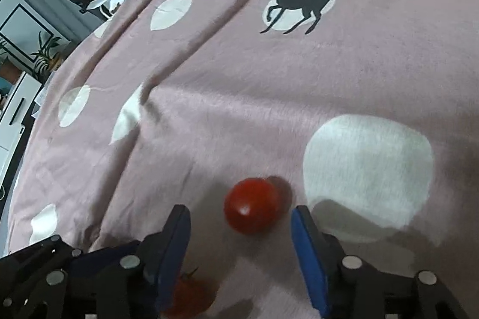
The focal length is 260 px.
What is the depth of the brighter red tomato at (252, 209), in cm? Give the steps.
Actual size ≈ 3.0 cm
Opposite edges: (252, 178), (252, 234)
Apparent size = 234 - 178 = 56 px
Distance from the camera = focal length × actual size / apparent size = 260 × 3.0 / 56 = 13.9 cm
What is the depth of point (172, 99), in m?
0.185
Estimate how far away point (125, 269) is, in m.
0.072
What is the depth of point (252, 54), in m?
0.198
